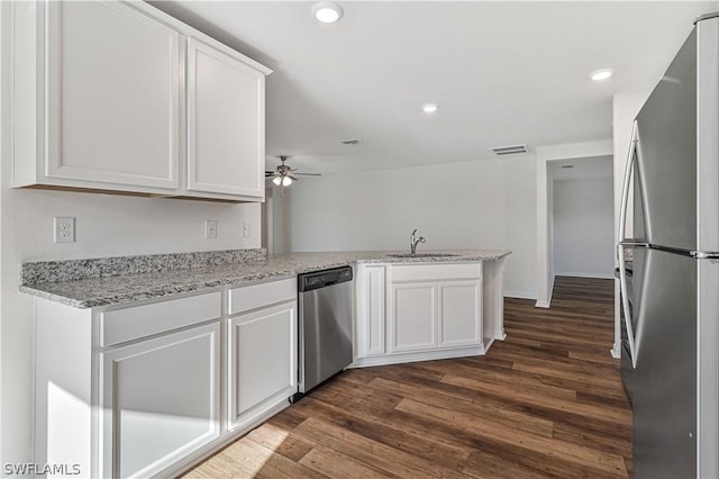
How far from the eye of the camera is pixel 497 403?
218cm

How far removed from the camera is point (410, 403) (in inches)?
86.0

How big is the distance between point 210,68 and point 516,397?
2.83 metres

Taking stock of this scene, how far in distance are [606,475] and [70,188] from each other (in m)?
2.74

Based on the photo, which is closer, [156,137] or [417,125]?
[156,137]

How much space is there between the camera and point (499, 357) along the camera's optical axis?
2998mm

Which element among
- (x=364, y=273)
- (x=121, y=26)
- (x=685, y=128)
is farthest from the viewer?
(x=364, y=273)

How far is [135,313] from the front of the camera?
1310mm

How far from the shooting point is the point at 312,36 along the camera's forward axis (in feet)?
6.59

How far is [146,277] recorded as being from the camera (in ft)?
5.64

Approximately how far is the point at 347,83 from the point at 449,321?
85.6 inches

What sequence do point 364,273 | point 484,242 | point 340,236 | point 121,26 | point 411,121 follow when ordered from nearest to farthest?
point 121,26
point 364,273
point 411,121
point 484,242
point 340,236

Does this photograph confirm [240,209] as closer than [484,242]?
Yes

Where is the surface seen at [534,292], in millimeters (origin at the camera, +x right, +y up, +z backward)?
(2868, -876, -5426)

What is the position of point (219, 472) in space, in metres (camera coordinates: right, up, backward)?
(-0.66, -1.10, -1.56)

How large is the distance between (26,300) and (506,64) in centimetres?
307

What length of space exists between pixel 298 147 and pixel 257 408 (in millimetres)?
3726

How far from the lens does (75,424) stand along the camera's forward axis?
128 cm

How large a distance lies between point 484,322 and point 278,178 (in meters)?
3.32

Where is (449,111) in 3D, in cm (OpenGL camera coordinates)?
(91, 129, -333)

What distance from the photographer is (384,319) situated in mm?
2773

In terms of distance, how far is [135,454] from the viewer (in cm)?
133

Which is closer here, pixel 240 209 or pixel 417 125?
pixel 240 209
